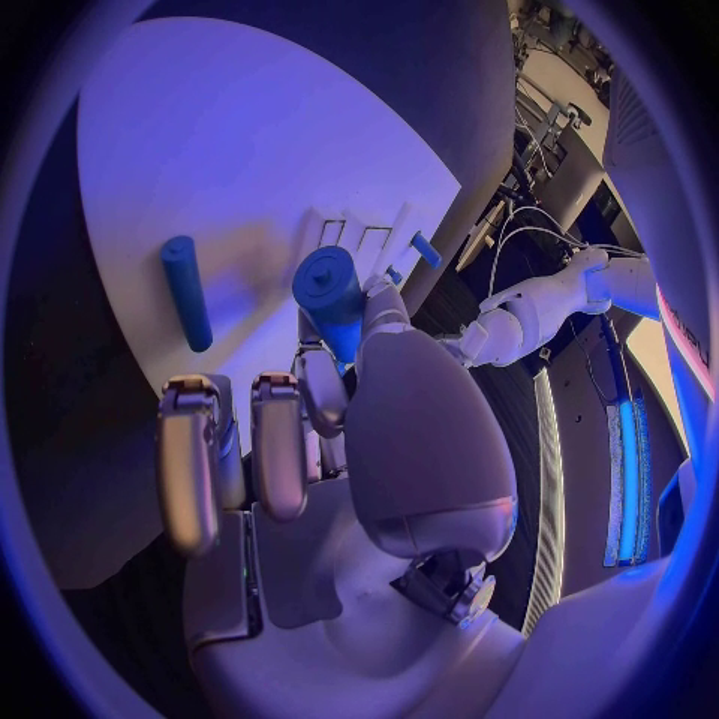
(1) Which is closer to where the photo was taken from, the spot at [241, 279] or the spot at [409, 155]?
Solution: Pretty sure it's the spot at [241, 279].
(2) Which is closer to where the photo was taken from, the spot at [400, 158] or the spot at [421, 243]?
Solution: Pretty sure it's the spot at [400, 158].
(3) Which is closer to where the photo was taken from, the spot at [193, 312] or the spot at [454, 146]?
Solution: Pretty sure it's the spot at [193, 312].
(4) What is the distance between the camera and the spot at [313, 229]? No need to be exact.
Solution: I'd say 113 mm.
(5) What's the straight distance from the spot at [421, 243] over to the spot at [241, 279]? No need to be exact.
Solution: Approximately 203 mm.
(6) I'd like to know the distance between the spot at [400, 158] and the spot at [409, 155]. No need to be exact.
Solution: That's roughly 12 mm.
